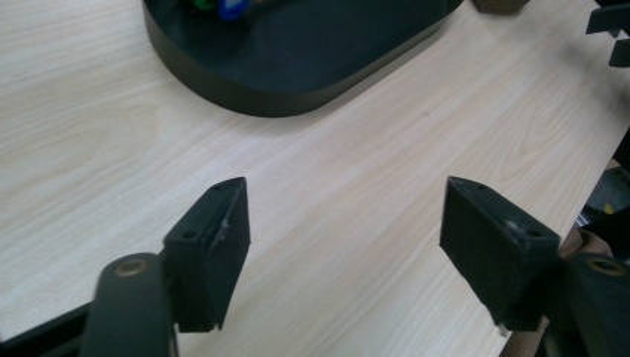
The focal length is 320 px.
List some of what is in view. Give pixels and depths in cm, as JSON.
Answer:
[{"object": "tray", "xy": [297, 73], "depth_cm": 23.1}]

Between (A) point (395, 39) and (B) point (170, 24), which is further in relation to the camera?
(A) point (395, 39)

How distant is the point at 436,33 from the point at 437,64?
3.8cm

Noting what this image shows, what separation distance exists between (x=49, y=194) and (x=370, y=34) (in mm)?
245

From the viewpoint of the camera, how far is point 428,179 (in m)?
0.237

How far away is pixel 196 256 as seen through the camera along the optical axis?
6.7cm

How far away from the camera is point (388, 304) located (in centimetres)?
19.5

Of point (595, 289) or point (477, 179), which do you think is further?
point (477, 179)

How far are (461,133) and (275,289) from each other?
7.64 inches

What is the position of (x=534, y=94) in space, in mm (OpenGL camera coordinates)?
(218, 84, -319)

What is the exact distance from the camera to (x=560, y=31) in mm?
380

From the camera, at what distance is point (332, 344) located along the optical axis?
0.579ft

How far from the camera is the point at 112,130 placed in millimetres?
176

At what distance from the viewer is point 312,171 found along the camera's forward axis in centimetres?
20.8

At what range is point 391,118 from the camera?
24.6 cm

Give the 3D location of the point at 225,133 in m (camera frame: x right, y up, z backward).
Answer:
(-0.055, 0.028, -0.197)

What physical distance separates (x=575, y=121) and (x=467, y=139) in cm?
15.6

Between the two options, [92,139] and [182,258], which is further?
[92,139]
